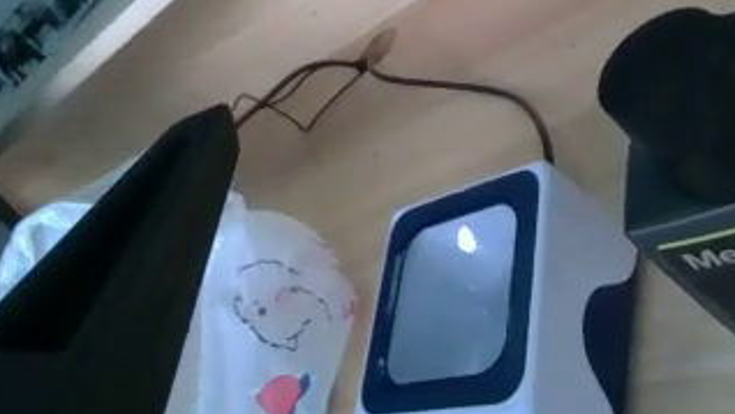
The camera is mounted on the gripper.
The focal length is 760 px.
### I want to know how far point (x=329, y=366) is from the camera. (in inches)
15.9 in

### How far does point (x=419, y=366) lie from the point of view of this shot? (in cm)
28.8 cm

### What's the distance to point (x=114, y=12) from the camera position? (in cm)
63.3 cm

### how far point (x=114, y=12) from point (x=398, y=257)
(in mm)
416 mm

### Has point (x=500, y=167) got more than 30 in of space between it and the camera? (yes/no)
No

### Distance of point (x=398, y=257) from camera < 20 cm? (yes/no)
No

